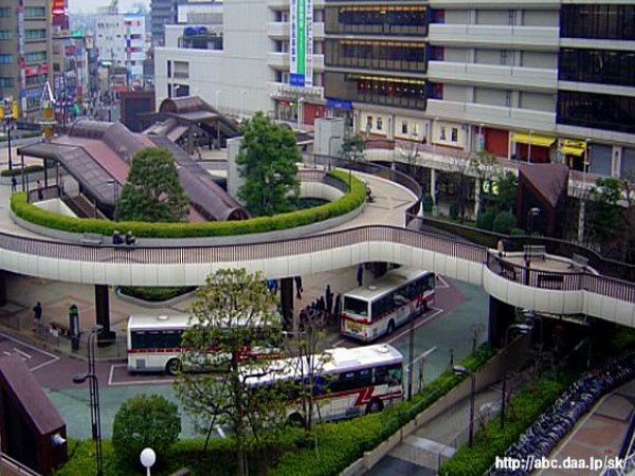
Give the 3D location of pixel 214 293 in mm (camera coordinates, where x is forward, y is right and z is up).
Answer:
(22094, -2582, -1390)

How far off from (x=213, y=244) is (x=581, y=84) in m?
27.3

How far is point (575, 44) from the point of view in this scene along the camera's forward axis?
171 ft

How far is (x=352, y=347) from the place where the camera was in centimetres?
3434

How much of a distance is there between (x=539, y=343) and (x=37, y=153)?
2741cm

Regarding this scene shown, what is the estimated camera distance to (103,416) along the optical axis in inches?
1101

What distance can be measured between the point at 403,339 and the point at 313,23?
45.0m

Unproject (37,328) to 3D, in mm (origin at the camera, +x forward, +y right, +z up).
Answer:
(34406, -10907, -3526)

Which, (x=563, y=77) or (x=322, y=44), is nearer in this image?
(x=563, y=77)

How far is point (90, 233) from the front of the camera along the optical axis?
35781 mm

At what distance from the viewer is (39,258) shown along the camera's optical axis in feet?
107

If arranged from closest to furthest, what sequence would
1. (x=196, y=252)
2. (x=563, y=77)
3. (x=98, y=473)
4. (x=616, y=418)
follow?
(x=98, y=473) → (x=616, y=418) → (x=196, y=252) → (x=563, y=77)

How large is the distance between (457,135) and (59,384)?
40338 mm

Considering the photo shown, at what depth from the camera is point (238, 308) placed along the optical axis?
22016 mm

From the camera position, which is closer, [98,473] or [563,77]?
[98,473]

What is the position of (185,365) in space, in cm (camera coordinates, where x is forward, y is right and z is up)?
(2202, -329, -318)

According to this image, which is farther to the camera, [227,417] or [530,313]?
[530,313]

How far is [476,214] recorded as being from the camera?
183ft

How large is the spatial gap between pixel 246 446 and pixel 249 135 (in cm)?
2351

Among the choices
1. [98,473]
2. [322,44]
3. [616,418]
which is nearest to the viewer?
[98,473]

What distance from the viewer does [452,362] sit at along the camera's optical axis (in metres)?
31.4

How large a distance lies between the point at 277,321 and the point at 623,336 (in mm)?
15982

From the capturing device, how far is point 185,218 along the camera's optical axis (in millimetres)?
38812
